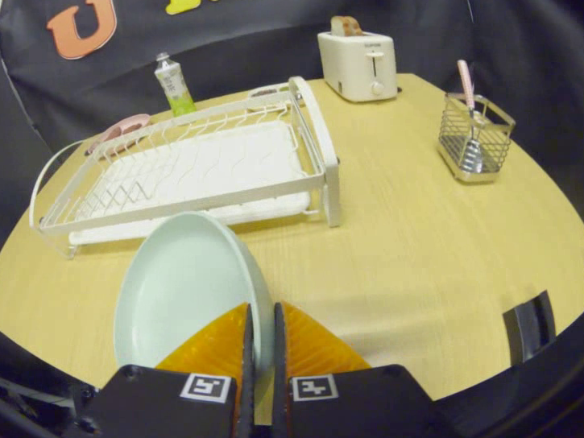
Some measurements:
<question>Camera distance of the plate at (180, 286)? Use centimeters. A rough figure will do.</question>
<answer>21 cm</answer>
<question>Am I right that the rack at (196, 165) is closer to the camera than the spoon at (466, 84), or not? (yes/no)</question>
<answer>No</answer>
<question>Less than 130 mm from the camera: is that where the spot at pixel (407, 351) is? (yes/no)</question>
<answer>No</answer>
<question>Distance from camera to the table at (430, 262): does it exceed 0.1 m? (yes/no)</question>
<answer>Yes</answer>
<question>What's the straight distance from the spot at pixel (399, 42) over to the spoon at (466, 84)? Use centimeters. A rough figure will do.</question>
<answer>57 cm</answer>
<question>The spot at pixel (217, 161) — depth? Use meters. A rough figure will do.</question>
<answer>0.40 m</answer>
